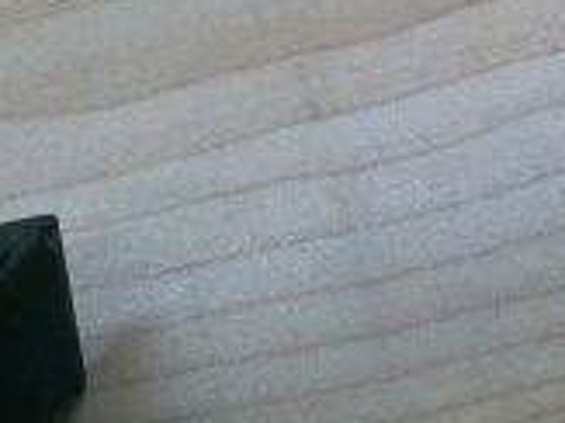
The straight-line distance between the surface at (396, 254) and the surface at (202, 71) is 4.4 centimeters.
Seen from the camera, the surface at (396, 254) lies at a depth of 10.7 centimeters.
Of the surface at (358, 407) and the surface at (202, 71), the lower depth value goes to the surface at (358, 407).
